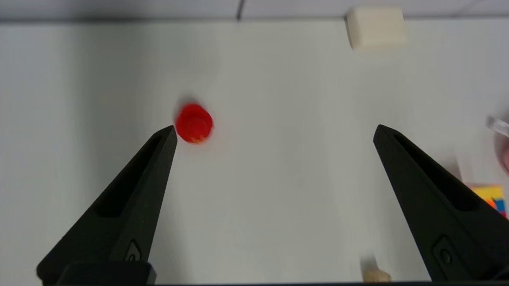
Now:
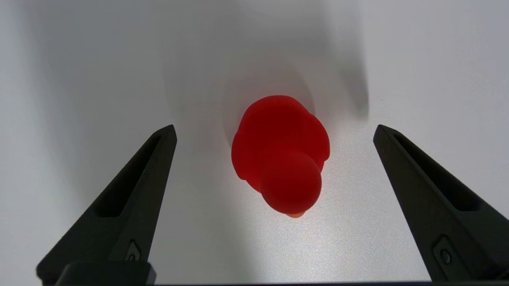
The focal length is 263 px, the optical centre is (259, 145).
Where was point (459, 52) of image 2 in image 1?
[267, 99]
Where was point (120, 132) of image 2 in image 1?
[130, 123]
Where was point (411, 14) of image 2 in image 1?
[247, 86]
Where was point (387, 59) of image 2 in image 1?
[240, 100]
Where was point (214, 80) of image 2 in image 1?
[173, 105]
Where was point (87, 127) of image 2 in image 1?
[116, 120]
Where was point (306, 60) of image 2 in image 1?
[209, 99]
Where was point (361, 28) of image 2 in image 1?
[229, 89]
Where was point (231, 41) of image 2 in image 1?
[180, 91]
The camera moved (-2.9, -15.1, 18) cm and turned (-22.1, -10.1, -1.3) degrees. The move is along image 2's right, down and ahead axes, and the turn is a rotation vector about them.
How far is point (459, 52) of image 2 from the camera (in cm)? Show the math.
In image 1: (267, 99)
Lens distortion: small
With the camera's turn undone = (267, 99) rotated by (22.1, 10.1, 1.3) degrees = (323, -22)
Disparity in x = 323 - 459 = -136 px
Pixels from centre = 323 - 259 = 64 px
Depth = (focal length × move right - pixels from centre × move ahead) / disparity = (263 × (-2.9) - 64 × 18) / (-136) = (-762.7 - 1152) / (-136) = -1914.7 / (-136) = 14.1 cm
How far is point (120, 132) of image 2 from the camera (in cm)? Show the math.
In image 1: (130, 123)
Lens distortion: small
With the camera's turn undone = (130, 123) rotated by (22.1, 10.1, 1.3) degrees = (175, 15)
Disparity in y = 15 - 132 = -117 px
Pixels from centre = 15 - 145 = -130 px
Depth = (focal length × move down - pixels from centre × move ahead) / disparity = (263 × (-15.1) - (-130) × 18) / (-117) = (-3971.3 - (-2340)) / (-117) = -1631.3 / (-117) = 13.9 cm
